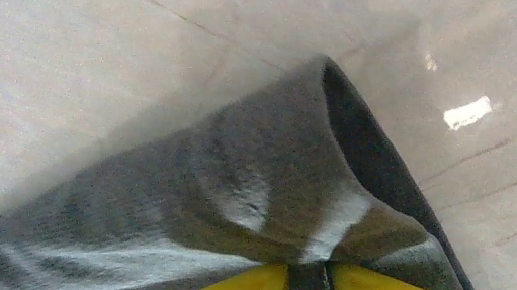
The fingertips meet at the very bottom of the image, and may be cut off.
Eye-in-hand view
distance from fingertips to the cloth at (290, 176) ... 0.030 metres.
